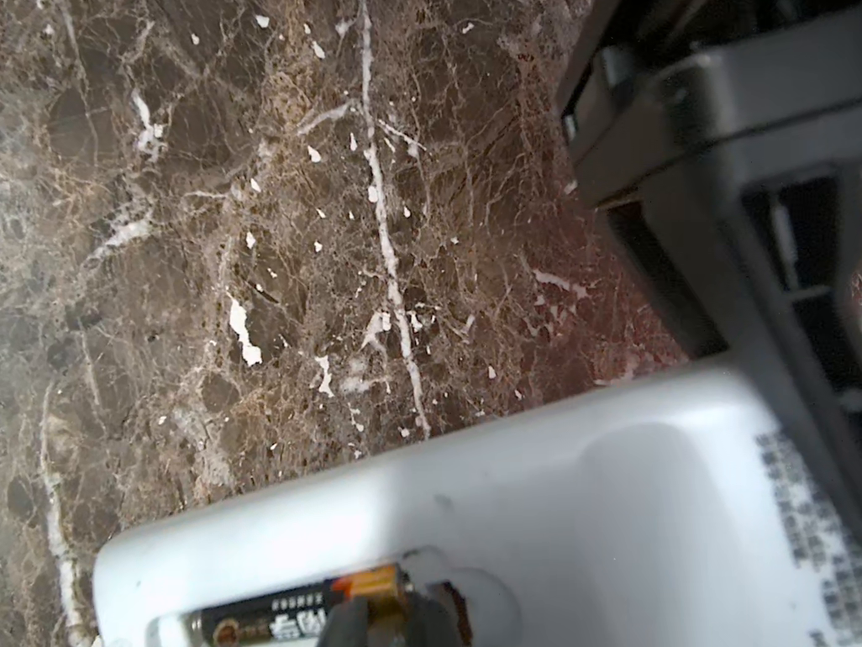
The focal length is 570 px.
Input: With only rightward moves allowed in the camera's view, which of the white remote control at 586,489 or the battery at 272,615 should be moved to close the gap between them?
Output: The battery.
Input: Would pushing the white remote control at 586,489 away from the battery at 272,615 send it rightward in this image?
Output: Yes.
